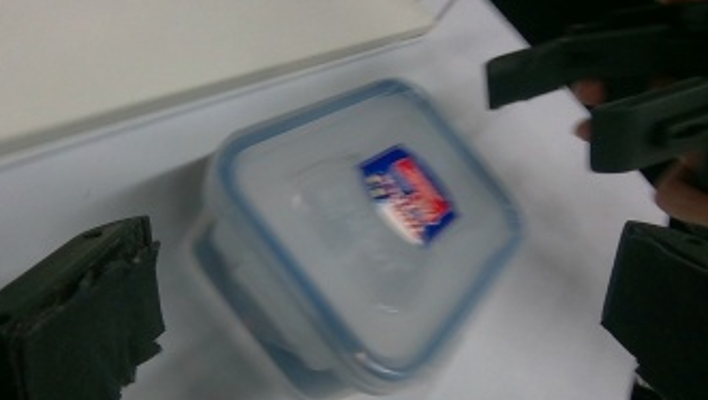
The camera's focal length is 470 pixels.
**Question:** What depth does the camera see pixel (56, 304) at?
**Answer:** I'd estimate 6.2 centimetres.

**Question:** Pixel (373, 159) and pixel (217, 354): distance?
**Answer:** Just about 8.7 centimetres.

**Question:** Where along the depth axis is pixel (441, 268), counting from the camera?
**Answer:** Looks like 15.9 centimetres.

